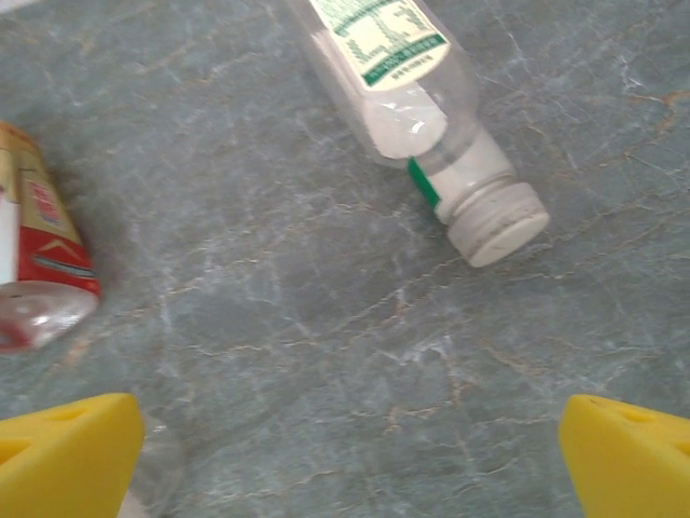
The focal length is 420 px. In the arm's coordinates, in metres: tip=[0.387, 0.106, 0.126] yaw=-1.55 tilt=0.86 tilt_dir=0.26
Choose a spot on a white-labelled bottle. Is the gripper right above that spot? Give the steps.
White-labelled bottle: at (394, 69)
Where the gripper would land: (413, 417)
Error right in the picture ≈ 0.008 m (measured in the arm's xy plane; from this camera angle, the point appears left of the landing spot)
Error up in the picture ≈ 0.143 m
Picture right, in the arm's axes = (cos(yaw), sin(yaw)) = (cos(-1.55), sin(-1.55)) = (0.021, -1.000)
Picture up, in the arm's axes = (-sin(yaw), cos(yaw)) = (1.000, 0.021)
Move = error right × picture right + error up × picture up = 0.008 × (0.021, -1.000) + 0.143 × (1.000, 0.021) = (0.143, -0.005) m
Target = tip + move = (0.387, 0.106) + (0.143, -0.005) = (0.530, 0.101) m
Length of the move = √(0.143² + (-0.005)²) = 0.143 m
Lined up (within 0.02 m)? 0.143 ≥ 0.02, so no
